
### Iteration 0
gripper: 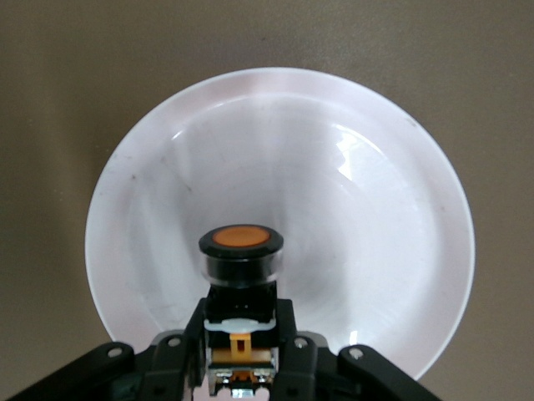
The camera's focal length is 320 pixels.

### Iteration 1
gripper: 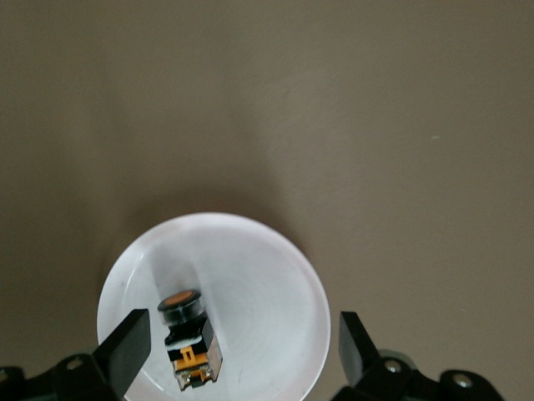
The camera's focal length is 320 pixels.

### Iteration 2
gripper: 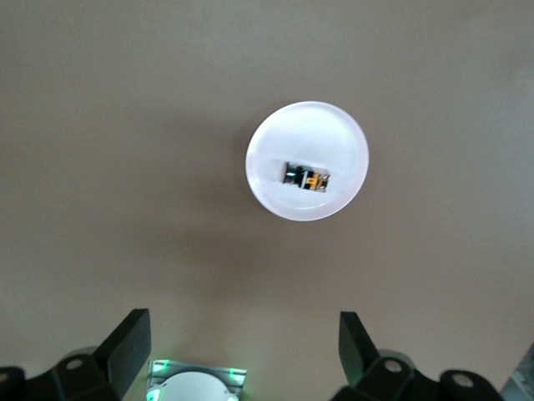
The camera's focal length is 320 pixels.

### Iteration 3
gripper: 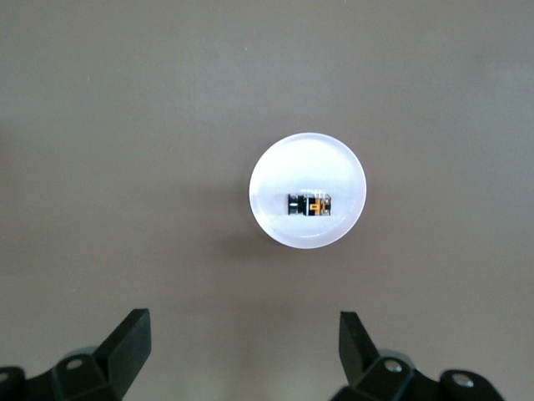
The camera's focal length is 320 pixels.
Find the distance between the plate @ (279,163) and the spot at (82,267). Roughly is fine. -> About 15 inches, straight-line.
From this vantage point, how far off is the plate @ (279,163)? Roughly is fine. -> Somewhere near 20 inches.
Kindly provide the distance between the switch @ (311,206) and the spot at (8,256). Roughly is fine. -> roughly 20 inches
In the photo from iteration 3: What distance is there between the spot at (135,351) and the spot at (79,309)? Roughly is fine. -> Best guess: 20 inches.
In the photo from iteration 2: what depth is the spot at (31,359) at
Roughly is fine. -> 24 inches or so.
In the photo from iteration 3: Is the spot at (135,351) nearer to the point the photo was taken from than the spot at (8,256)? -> yes
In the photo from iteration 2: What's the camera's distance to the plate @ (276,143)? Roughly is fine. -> Approximately 19 inches.
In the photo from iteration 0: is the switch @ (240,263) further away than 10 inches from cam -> no
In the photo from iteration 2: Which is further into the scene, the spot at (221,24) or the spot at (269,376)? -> That would be the spot at (269,376).
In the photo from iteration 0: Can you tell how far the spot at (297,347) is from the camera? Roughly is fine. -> Roughly 5 inches.
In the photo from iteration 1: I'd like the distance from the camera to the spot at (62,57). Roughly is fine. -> Depth: 10 inches.
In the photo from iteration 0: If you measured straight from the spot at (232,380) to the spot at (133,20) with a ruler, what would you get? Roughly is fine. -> Approximately 6 inches.
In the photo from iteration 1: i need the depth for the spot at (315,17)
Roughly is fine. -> 10 inches or so.
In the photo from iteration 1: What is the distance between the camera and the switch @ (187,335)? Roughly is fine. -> I'd say 9 inches.
